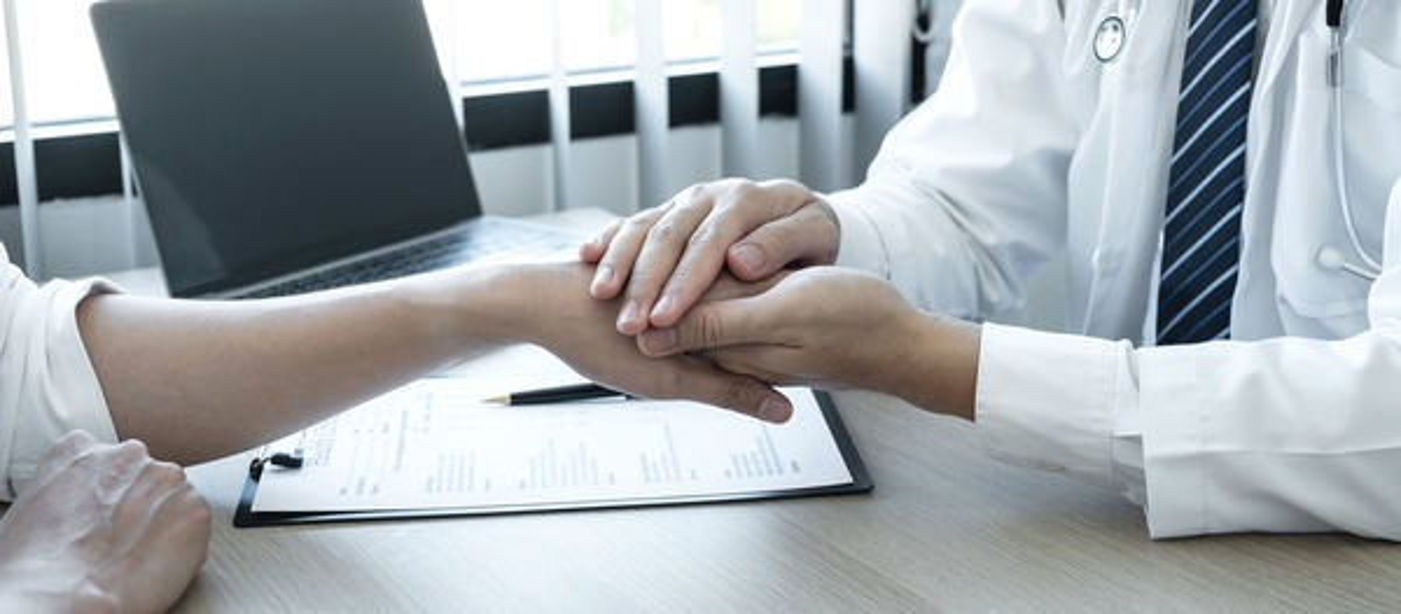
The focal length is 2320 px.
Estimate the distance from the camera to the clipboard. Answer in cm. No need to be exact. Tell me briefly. The distance between the lens and the clipboard is 106cm.
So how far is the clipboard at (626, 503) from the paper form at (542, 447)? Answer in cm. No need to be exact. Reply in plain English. Straight-line distance, the clipboard at (626, 503) to the paper form at (542, 447): 8cm.
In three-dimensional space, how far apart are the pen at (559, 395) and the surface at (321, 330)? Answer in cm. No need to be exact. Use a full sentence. Measured point to point, the pen at (559, 395) and the surface at (321, 330) are 13cm apart.
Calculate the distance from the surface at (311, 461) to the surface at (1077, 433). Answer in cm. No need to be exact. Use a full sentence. The distance separating the surface at (311, 461) and the surface at (1077, 433) is roughly 36cm.
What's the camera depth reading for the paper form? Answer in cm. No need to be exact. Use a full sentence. The z-distance from the camera to the paper form is 113cm.
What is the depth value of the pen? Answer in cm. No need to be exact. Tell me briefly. From the lens, the pen is about 119cm away.
